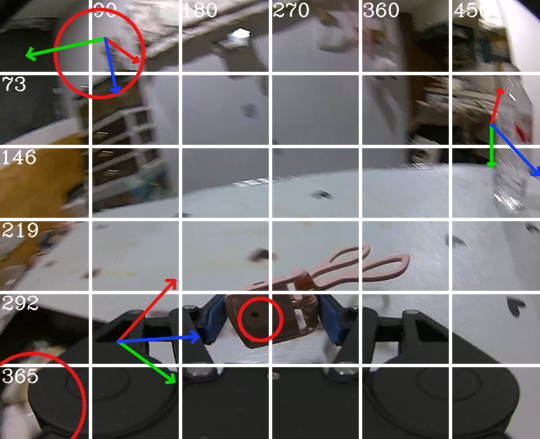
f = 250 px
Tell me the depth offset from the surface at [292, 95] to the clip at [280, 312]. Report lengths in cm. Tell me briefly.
Something like -78.2 cm.
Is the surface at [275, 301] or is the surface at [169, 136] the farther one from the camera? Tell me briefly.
The surface at [169, 136] is the more distant one.
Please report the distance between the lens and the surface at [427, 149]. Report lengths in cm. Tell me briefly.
About 84.0 cm.
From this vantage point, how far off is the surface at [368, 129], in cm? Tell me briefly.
Estimated at 92.5 cm.
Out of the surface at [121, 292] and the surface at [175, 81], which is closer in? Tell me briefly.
The surface at [121, 292] is the nearer one.
